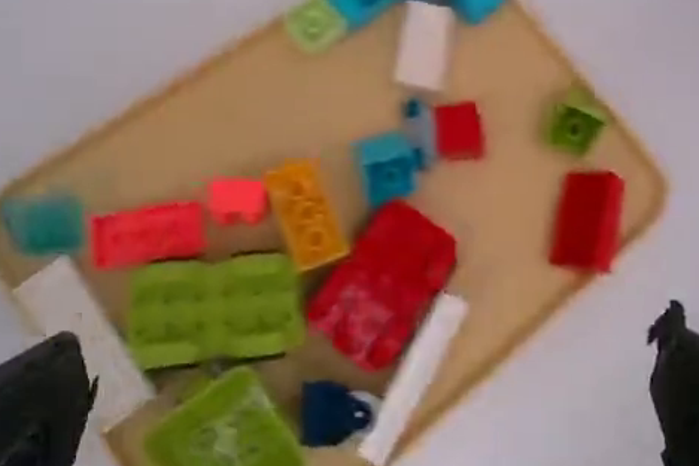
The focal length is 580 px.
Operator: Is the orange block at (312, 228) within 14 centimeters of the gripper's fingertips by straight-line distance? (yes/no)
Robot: No.
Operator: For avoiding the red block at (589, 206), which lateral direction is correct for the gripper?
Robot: Left.
